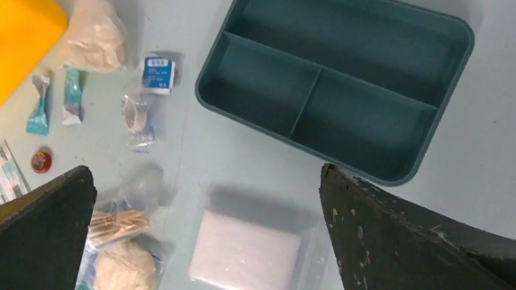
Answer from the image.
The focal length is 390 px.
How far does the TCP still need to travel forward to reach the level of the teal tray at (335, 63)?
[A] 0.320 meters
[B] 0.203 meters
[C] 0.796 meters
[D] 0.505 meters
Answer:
B
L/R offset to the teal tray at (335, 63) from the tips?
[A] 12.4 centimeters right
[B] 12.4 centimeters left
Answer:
A
